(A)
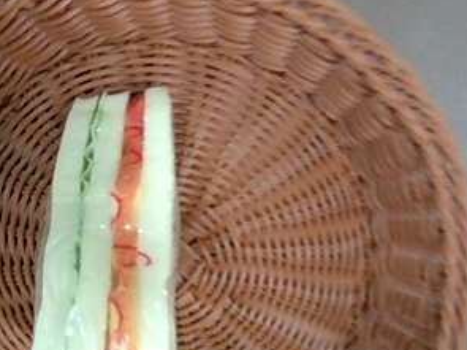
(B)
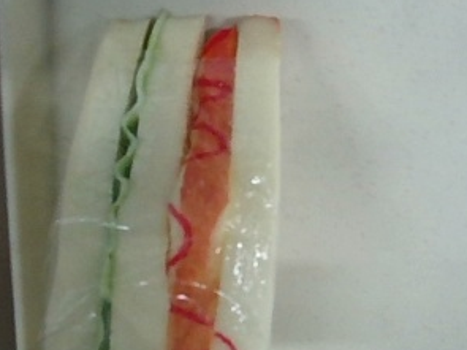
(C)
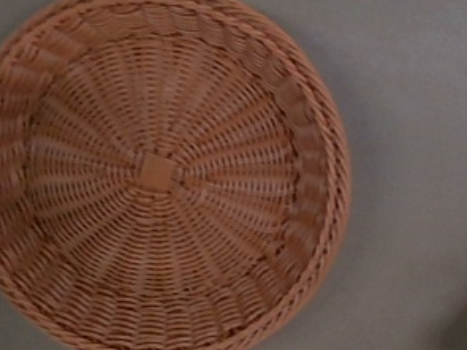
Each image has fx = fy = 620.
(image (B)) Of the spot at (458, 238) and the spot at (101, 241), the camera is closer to the spot at (101, 241).
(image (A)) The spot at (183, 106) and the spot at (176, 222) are 7 cm apart.
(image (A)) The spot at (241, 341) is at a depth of 33 cm.
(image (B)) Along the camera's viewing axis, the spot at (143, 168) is 13 cm out.
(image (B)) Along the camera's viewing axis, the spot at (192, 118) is 13 cm out.
